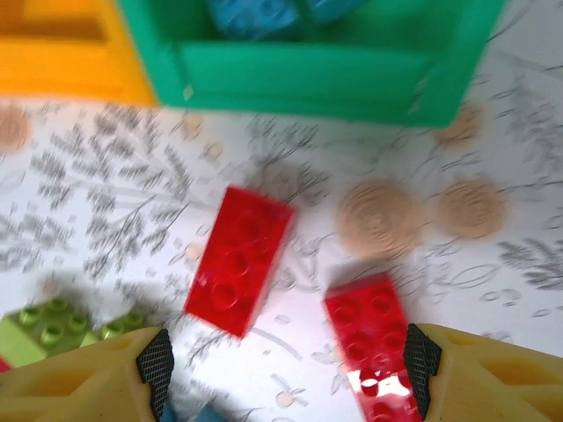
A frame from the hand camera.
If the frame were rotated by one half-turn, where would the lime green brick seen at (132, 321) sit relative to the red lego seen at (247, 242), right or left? right
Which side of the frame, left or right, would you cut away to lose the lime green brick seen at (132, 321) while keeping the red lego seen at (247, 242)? left
